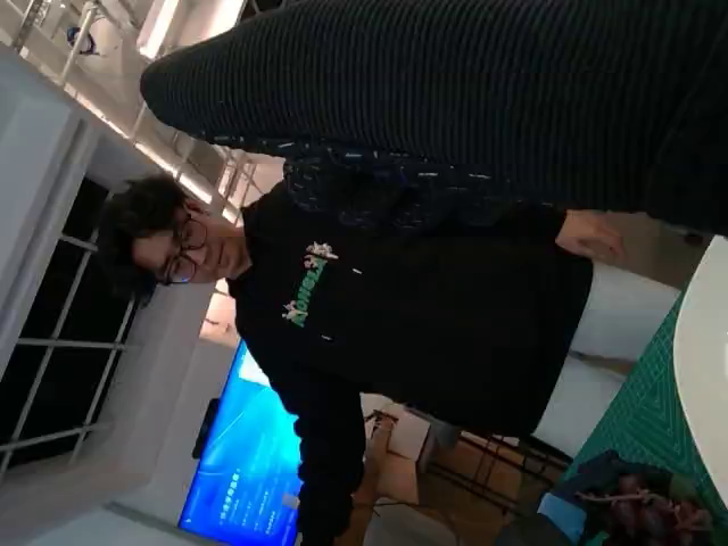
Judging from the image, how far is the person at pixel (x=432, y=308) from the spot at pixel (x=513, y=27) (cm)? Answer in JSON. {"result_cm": 63.2}
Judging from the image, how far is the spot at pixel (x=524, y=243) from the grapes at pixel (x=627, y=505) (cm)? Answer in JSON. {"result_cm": 44.4}
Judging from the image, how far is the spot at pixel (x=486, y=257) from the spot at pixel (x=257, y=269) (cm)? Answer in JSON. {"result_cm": 37.8}
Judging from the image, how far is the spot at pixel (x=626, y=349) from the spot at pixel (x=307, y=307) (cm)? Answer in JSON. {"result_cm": 50.6}
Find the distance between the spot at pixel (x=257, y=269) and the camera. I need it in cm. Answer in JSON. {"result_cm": 78.2}
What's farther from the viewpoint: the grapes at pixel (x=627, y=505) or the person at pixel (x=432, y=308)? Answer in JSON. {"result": "person"}
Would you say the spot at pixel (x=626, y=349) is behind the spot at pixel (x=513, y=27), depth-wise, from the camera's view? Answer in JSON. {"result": true}
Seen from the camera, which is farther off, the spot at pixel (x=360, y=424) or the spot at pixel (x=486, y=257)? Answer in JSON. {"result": "spot at pixel (x=360, y=424)"}
